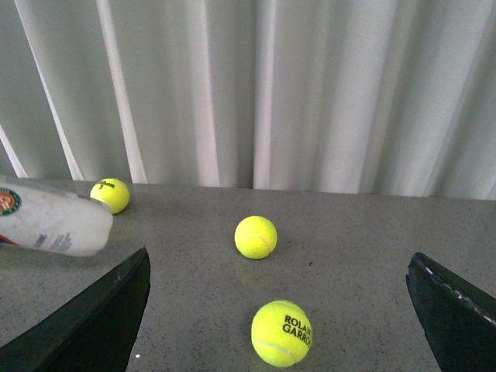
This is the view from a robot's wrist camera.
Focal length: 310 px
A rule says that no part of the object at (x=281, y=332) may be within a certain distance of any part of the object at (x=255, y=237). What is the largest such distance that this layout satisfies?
127 millimeters

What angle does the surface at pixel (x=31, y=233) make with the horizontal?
85 degrees

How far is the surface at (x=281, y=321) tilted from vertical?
75 degrees

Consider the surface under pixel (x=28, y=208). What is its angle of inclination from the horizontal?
52 degrees

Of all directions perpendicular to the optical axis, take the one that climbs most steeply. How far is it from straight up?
28 degrees

